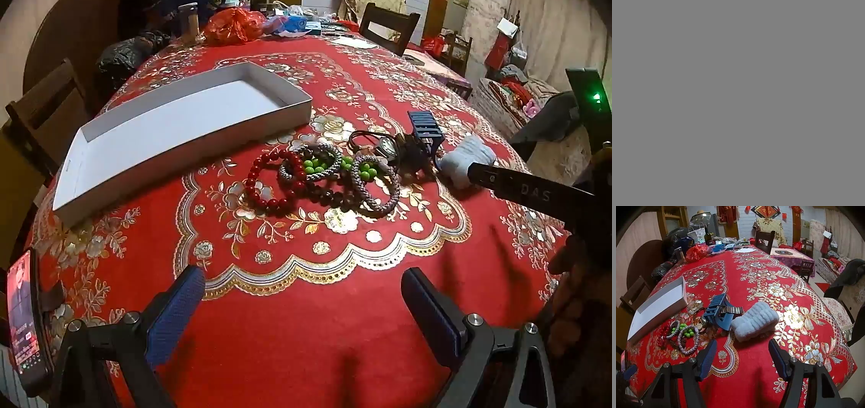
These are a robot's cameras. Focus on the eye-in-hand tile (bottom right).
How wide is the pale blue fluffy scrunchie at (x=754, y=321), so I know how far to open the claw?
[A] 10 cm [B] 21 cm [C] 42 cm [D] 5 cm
D
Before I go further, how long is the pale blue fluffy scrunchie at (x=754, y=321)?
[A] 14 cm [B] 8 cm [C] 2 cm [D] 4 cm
B
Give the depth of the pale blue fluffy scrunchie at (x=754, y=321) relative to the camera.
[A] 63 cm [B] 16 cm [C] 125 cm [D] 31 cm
B
